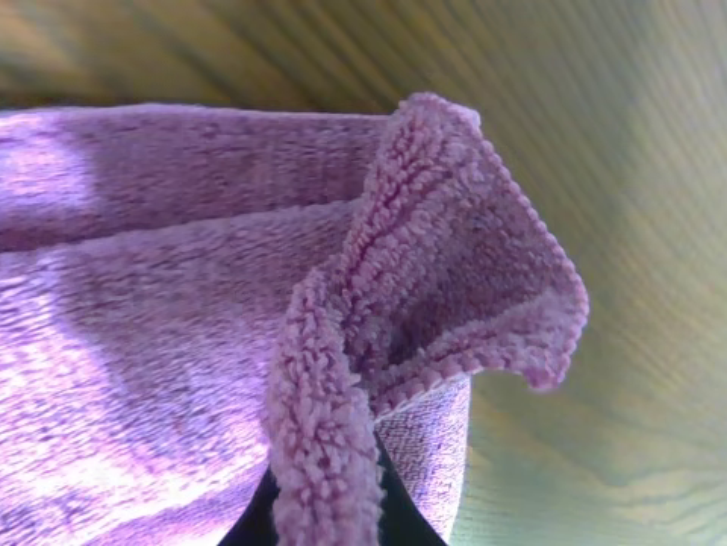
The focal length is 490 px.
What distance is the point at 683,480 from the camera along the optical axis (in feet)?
1.18

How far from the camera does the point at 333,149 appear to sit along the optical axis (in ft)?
0.42

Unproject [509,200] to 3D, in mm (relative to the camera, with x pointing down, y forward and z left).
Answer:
(-16, 110, -31)

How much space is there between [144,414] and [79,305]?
32 mm

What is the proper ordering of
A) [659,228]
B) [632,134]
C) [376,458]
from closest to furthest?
[376,458] → [632,134] → [659,228]

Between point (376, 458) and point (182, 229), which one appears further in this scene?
point (182, 229)

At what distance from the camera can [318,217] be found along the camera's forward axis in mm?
129

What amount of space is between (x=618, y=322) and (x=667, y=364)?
7.0cm

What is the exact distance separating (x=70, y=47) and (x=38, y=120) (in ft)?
0.05

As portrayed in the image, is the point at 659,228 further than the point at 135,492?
Yes

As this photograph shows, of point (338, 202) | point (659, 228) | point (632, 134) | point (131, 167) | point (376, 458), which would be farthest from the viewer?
point (659, 228)

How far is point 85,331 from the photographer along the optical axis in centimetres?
10.5

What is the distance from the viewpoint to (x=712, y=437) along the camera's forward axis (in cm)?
36.2

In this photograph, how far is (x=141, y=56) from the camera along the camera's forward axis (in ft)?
0.33

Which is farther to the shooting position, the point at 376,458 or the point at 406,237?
the point at 406,237

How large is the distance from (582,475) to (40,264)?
0.28 metres

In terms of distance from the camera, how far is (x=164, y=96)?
105 mm

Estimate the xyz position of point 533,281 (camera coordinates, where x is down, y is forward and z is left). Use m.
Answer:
(0.002, 0.110, -0.037)

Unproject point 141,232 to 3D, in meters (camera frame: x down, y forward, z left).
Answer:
(-0.009, 0.107, 0.050)

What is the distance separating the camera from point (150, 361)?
0.373ft

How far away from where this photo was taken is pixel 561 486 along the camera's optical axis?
10.41 inches

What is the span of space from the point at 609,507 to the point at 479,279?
10.49 inches

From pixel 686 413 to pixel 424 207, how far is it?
30.5 centimetres
